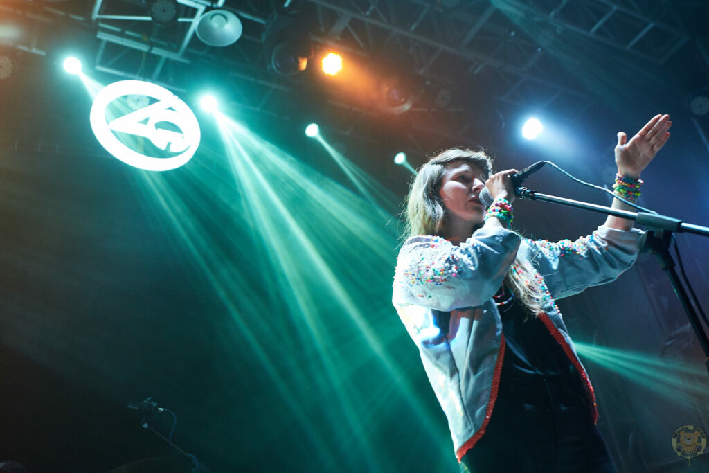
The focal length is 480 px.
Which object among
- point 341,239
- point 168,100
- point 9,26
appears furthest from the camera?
point 341,239

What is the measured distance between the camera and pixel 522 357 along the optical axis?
152 centimetres

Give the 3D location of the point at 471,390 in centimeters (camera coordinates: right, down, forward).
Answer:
(35, 46, 144)

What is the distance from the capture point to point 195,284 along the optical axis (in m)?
5.10

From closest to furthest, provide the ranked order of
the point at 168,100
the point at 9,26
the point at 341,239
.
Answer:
the point at 9,26
the point at 168,100
the point at 341,239

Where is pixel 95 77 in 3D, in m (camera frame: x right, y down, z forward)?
(-2.69, -1.65, 4.94)

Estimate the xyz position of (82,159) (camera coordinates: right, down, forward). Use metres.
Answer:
(-2.86, -0.81, 4.99)

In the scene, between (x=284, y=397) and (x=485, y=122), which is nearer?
(x=284, y=397)

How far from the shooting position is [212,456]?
4543mm

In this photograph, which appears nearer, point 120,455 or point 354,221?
point 120,455

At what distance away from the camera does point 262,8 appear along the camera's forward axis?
4.73 m

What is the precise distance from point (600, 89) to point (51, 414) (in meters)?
6.86

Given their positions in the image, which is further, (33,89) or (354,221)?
(354,221)

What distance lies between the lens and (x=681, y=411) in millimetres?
5473

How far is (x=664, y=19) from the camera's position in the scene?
5211mm

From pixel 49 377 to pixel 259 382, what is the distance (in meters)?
1.90

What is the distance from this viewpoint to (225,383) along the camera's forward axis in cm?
484

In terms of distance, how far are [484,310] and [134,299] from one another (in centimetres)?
419

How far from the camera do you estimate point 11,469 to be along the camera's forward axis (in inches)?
133

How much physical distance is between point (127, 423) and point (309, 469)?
6.01ft

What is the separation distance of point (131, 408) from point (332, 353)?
2106mm

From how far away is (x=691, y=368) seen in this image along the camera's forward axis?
5.55m

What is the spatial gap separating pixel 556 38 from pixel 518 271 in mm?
4449
